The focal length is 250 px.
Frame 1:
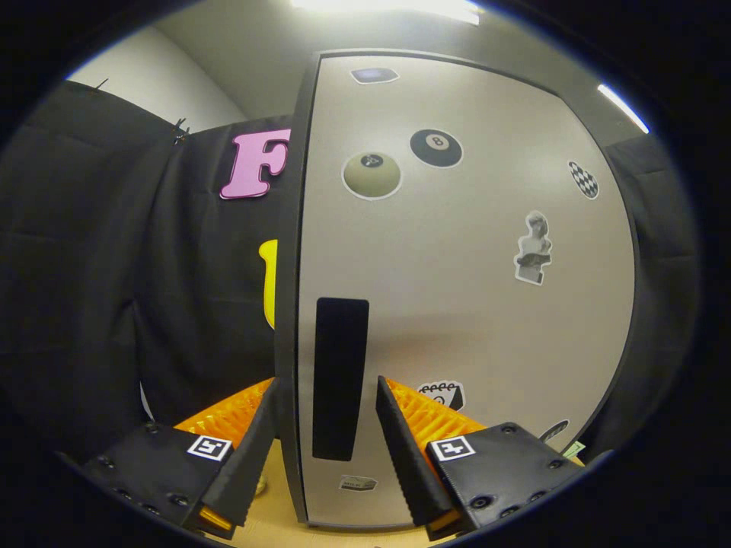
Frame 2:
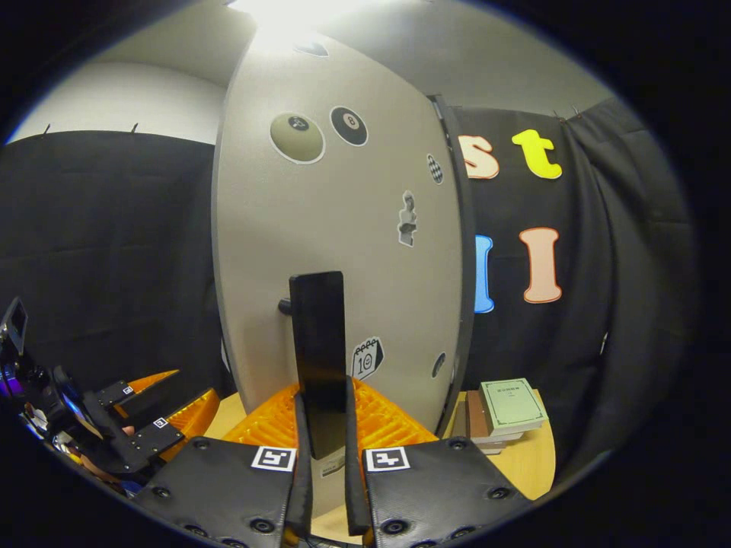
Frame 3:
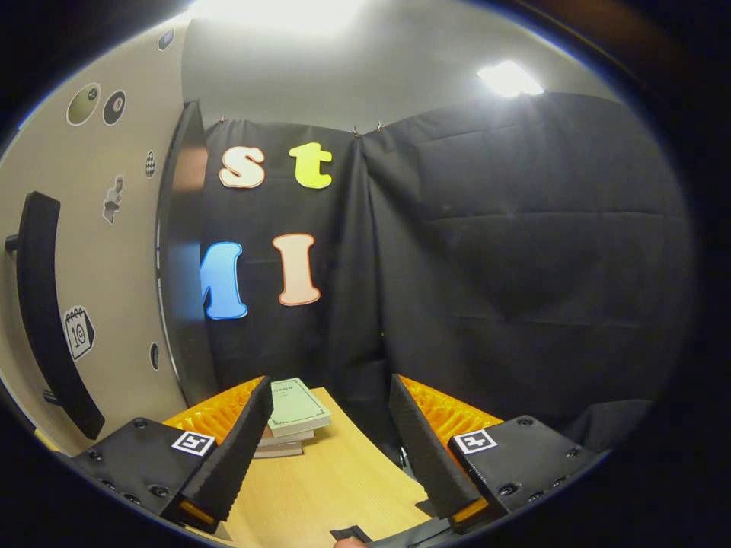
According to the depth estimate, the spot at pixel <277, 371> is 76.4 cm from the camera.
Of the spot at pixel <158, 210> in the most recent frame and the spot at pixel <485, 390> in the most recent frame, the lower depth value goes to the spot at pixel <158, 210> in the most recent frame.
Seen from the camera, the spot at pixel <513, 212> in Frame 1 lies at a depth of 16.2 cm.
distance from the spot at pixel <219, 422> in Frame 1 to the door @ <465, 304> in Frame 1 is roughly 16.5 cm
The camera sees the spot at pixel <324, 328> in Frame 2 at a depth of 12.3 cm.
